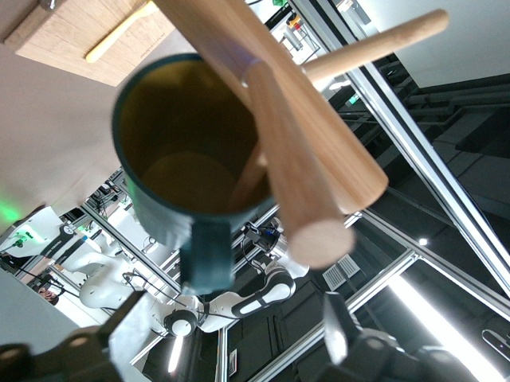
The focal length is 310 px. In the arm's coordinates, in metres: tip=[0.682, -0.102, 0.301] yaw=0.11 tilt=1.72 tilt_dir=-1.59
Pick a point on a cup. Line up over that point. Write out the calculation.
Cup: pixel (185, 133)
Where the gripper would land: (164, 246)
Gap right in the picture ≈ 0.041 m
Gap up in the picture ≈ -0.034 m, after correcting for the viewing angle (in raw pixels, the point is above the landing spot)
Picture right, in the arm's axes = (cos(yaw), sin(yaw)) = (cos(0.11), sin(0.11)) = (0.994, 0.110)
Picture up, in the arm's axes = (-sin(yaw), cos(yaw)) = (-0.110, 0.994)
Move = gap right · picture right + gap up · picture up = 0.041 · (0.994, 0.110) + (-0.034) · (-0.110, 0.994) = (0.044, -0.029) m
Target = tip + move = (0.682, -0.102) + (0.044, -0.029) = (0.726, -0.131) m
Length of the move = √(0.044² + (-0.029)²) = 0.053 m
Lined up before moving (within 0.02 m)? 0.053 ≥ 0.02, so no
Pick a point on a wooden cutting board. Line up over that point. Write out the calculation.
Wooden cutting board: pixel (57, 37)
Where the gripper would land: (164, 246)
Gap right in the picture ≈ -0.044 m
Gap up in the picture ≈ -0.277 m, after correcting for the viewing angle (in raw pixels, the point is above the landing spot)
Picture right, in the arm's axes = (cos(yaw), sin(yaw)) = (cos(0.11), sin(0.11)) = (0.994, 0.110)
Picture up, in the arm's axes = (-sin(yaw), cos(yaw)) = (-0.110, 0.994)
Move = gap right · picture right + gap up · picture up = -0.044 · (0.994, 0.110) + (-0.277) · (-0.110, 0.994) = (-0.013, -0.280) m
Target = tip + move = (0.682, -0.102) + (-0.013, -0.280) = (0.669, -0.382) m
Length of the move = √((-0.013)² + (-0.280)²) = 0.280 m
Lined up before moving (within 0.02 m)? 0.280 ≥ 0.02, so no
